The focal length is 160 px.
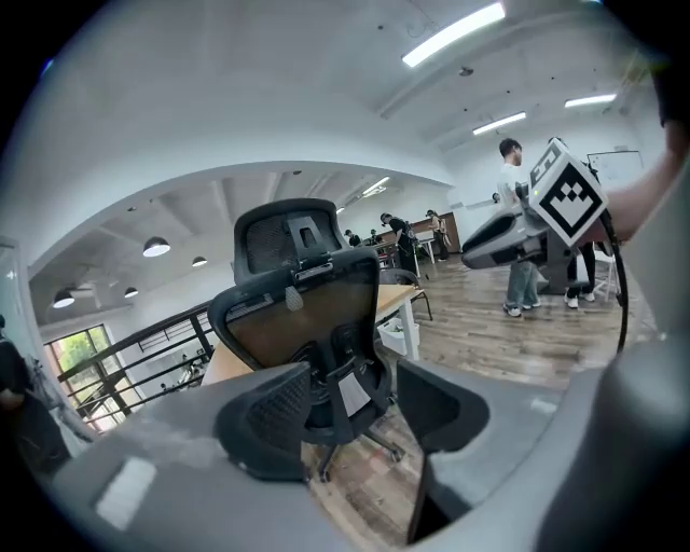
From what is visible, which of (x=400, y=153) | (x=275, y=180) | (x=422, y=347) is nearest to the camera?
(x=422, y=347)

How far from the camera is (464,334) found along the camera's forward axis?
4.378ft

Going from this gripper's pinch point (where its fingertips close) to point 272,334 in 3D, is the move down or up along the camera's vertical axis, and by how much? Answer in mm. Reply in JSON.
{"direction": "down", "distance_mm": 94}

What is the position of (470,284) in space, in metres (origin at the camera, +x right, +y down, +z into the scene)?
(2.056, 0.104, 2.364)

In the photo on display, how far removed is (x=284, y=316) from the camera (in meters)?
0.394

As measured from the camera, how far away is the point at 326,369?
1.714ft

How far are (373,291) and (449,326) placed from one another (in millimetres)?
1493

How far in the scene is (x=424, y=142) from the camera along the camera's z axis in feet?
10.194

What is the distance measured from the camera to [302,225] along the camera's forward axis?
33.6cm

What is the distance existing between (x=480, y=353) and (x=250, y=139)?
117.42 inches

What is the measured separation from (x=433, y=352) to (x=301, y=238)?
58.34 inches

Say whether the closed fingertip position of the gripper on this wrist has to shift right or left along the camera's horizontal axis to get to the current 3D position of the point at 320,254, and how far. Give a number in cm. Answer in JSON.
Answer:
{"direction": "left", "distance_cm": 6.8}

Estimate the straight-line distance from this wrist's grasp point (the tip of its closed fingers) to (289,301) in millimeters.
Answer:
314

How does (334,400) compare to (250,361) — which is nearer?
(250,361)

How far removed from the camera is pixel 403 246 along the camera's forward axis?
99.92 inches

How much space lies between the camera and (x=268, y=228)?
1.160ft

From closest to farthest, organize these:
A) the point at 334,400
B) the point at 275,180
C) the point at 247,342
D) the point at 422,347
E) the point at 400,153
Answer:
1. the point at 247,342
2. the point at 334,400
3. the point at 422,347
4. the point at 400,153
5. the point at 275,180

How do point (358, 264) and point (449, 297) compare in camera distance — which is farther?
point (449, 297)

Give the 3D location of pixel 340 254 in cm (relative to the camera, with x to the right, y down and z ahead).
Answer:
(-2.2, -6.0, 42.4)

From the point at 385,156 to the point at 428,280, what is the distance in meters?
2.497

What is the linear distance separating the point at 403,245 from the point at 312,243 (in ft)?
8.020

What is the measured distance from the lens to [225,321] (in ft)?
0.987

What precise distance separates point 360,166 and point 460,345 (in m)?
2.545

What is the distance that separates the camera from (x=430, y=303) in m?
2.215

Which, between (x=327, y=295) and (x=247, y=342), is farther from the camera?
(x=327, y=295)

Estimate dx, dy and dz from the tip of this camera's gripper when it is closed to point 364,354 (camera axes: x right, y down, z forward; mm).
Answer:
(60, 261, 521)

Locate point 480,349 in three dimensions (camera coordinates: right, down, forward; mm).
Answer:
(1105, 604, 1077)
